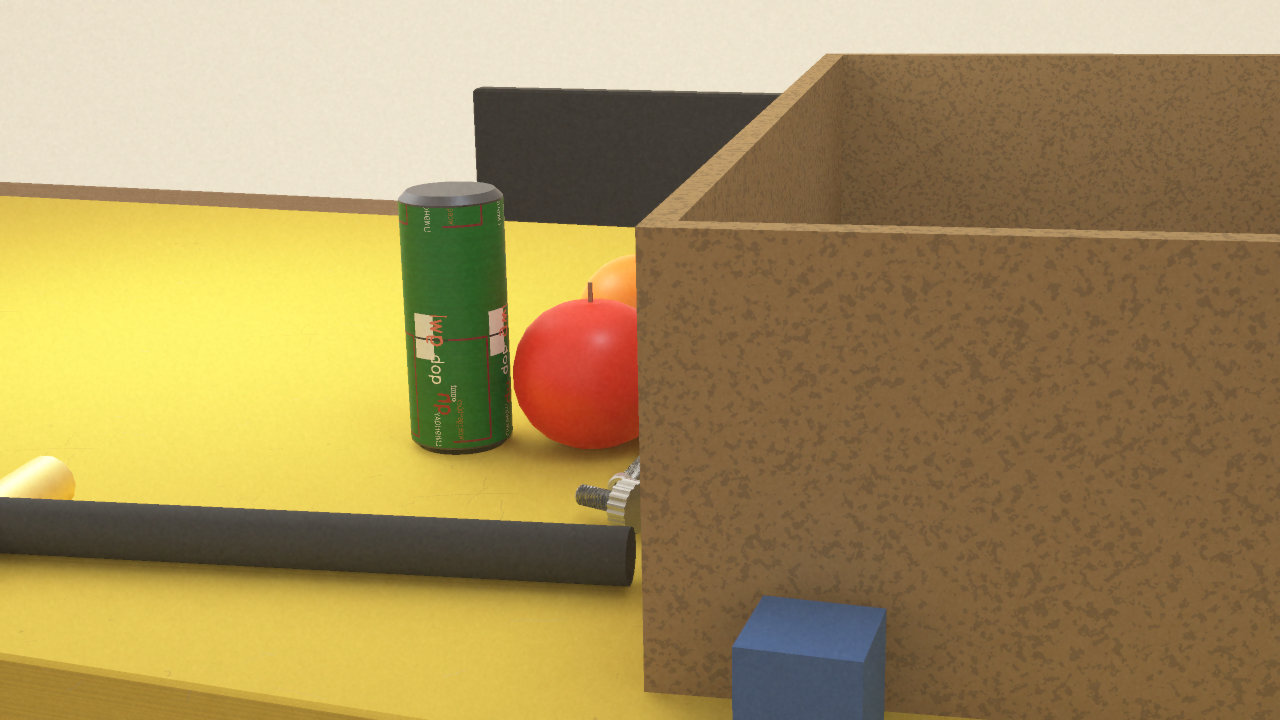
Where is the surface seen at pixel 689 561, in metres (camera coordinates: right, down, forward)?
(0.017, 0.070, 0.593)

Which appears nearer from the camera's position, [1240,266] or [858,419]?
[1240,266]

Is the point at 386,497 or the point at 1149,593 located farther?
the point at 386,497

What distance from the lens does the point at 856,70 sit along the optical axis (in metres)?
1.116

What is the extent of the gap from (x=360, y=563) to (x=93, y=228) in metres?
0.878

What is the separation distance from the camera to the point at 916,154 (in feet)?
3.682

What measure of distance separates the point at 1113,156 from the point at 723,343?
0.609 meters

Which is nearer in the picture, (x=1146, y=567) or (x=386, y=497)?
(x=1146, y=567)

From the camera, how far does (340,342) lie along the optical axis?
1.092 metres

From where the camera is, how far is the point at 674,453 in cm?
58.3

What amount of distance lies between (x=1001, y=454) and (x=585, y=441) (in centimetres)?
32.9

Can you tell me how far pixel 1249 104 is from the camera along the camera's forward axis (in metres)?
1.070

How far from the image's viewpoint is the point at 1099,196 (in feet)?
3.625

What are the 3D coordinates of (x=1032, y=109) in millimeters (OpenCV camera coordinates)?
(254, -162, 1099)

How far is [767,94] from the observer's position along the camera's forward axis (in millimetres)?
2283

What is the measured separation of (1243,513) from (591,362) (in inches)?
14.33

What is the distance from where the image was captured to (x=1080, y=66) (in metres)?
1.086
